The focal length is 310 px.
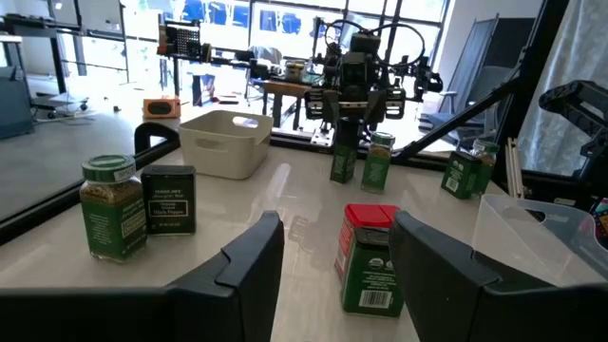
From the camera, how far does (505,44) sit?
310.6 cm

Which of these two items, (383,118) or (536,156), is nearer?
(383,118)

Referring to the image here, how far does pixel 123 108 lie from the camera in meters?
4.117

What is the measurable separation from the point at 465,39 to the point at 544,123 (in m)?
1.821

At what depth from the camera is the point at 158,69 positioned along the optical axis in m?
3.962

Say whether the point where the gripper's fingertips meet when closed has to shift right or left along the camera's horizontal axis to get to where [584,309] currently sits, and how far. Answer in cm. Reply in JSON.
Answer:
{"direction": "right", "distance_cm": 2.5}

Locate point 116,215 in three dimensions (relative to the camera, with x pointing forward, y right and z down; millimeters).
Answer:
(340, -212, 45)

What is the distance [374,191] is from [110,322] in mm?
658

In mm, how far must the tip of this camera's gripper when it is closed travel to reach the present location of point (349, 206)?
225

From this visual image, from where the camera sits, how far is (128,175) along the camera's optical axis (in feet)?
1.124

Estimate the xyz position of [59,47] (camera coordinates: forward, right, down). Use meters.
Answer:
(3.868, -3.148, -1.610)

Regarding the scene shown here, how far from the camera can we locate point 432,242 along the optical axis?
0.260ft

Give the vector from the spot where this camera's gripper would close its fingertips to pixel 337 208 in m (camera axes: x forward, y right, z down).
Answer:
(0.469, 0.048, 0.045)

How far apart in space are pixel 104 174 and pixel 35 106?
170.42 inches

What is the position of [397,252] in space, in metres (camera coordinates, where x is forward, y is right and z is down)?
(0.095, 0.028, 0.024)

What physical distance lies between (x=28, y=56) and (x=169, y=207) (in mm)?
5309

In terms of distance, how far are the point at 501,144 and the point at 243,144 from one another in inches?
24.87

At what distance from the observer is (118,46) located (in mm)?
3922

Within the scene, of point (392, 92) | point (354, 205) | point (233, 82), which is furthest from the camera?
point (233, 82)

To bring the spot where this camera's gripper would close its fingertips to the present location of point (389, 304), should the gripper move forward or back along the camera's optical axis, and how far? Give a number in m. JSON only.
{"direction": "forward", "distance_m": 0.218}

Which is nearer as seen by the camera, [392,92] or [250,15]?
[392,92]

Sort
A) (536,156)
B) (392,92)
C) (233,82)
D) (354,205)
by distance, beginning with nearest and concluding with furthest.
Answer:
(354,205), (392,92), (536,156), (233,82)

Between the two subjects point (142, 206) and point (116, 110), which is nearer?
point (142, 206)

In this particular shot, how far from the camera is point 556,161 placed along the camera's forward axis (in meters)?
2.169

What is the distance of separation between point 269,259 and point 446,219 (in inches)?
22.91

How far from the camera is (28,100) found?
10.204 ft

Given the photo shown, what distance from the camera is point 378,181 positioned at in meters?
0.667
